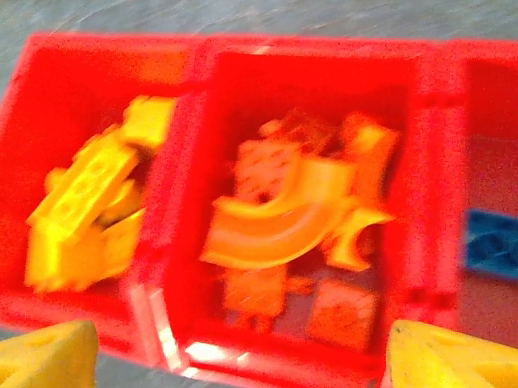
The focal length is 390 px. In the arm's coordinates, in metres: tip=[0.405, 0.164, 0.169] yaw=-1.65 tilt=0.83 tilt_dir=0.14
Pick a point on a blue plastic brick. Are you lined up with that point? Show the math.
Blue plastic brick: pixel (512, 248)
Going straight down, the gripper lands at: (299, 337)
Error right in the image ≈ 0.114 m
Error up in the image ≈ 0.043 m
Image right, in the arm's axes = (cos(yaw), sin(yaw)) = (cos(-1.65), sin(-1.65)) = (-0.079, -0.997)
Image up, in the arm's axes = (-sin(yaw), cos(yaw)) = (0.997, -0.079)
Move = error right * image right + error up * image up = 0.114 * (-0.079, -0.997) + 0.043 * (0.997, -0.079) = (0.034, -0.117) m
Goal = tip + move = (0.405, 0.164) + (0.034, -0.117) = (0.439, 0.047) m
Distance to move = sqrt(0.034^2 + (-0.117)^2) = 0.122 m
Lined up (within 0.02 m)? 0.122 >= 0.02, so no
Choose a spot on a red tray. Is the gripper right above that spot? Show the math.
Red tray: pixel (159, 318)
Going straight down, the gripper lands at: (299, 337)
Error right in the image ≈ -0.062 m
Error up in the image ≈ 0.008 m
Image right, in the arm's axes = (cos(yaw), sin(yaw)) = (cos(-1.65), sin(-1.65)) = (-0.079, -0.997)
Image up, in the arm's axes = (-sin(yaw), cos(yaw)) = (0.997, -0.079)
Move = error right * image right + error up * image up = -0.062 * (-0.079, -0.997) + 0.008 * (0.997, -0.079) = (0.013, 0.061) m
Goal = tip + move = (0.405, 0.164) + (0.013, 0.061) = (0.418, 0.225) m
Distance to move = sqrt(0.013^2 + 0.061^2) = 0.062 m
Lined up (within 0.02 m)? 0.062 >= 0.02, so no
